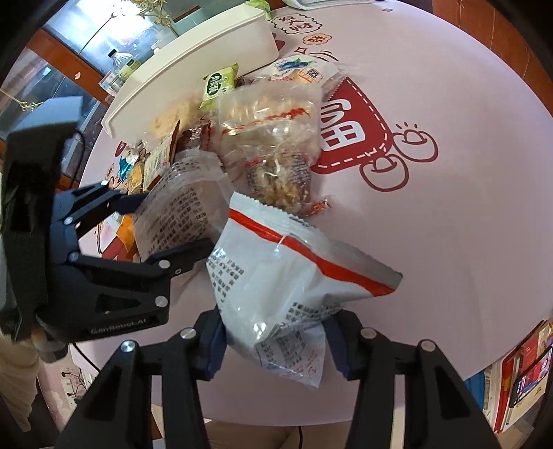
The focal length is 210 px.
What's the depth to the spot at pixel (x=353, y=239)? (Unit: mm) Leave out the unit.
137

For this image, determine the depth of the spot at pixel (x=232, y=329). (Unit: mm) Leave out the unit.
85

Please report the distance between the lens and the spot at pixel (x=274, y=86). (Unit: mm) Leave out the unit.
143

Please report the distance between the lens and the spot at pixel (x=195, y=370). (Unit: mm) Leave out the unit.
62

Is the spot at pixel (x=425, y=342) at less than 41 millimetres from the camera?
Nope

What distance is the spot at pixel (x=124, y=225) from the camera at? (Unit: mm) Leave out the unit.
206

Find the distance between the spot at pixel (x=318, y=106) and the camera. (Unit: mm) Leave out the unit.
134

